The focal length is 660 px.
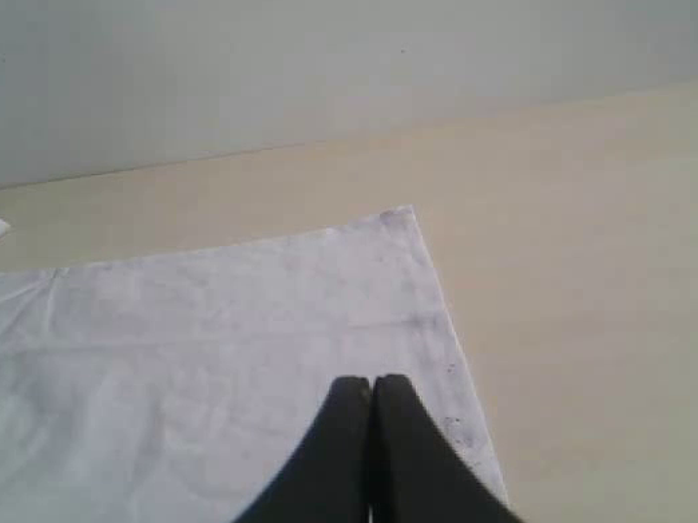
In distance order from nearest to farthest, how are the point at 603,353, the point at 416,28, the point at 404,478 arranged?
the point at 404,478
the point at 603,353
the point at 416,28

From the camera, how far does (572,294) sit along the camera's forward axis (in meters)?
0.416

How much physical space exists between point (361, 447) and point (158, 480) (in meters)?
0.282

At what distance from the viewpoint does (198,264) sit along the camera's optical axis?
1.648ft

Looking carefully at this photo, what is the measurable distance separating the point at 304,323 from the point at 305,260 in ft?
0.241

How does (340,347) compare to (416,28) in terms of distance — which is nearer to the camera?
(340,347)

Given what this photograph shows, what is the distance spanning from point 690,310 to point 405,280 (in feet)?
0.577

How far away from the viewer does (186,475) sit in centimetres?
34.2

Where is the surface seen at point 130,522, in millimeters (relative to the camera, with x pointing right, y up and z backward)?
(-104, -124, -324)

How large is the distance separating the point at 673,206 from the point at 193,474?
0.380 metres

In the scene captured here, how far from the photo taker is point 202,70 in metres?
0.611

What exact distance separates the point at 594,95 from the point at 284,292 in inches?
15.93

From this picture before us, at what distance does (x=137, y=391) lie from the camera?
0.396 metres

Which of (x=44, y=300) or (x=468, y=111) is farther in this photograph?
(x=468, y=111)

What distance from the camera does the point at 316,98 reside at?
0.638 m

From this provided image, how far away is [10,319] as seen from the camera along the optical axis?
0.476 metres

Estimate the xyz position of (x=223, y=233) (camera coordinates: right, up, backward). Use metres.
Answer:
(-0.102, 0.023, -0.538)

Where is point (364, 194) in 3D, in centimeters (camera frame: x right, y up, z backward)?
(1.3, 5.7, -56.0)

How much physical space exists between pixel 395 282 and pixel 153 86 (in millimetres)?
325

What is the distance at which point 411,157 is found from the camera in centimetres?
60.9

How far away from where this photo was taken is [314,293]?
0.453 metres

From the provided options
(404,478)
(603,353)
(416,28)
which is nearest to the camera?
(404,478)

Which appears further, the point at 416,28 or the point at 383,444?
the point at 416,28
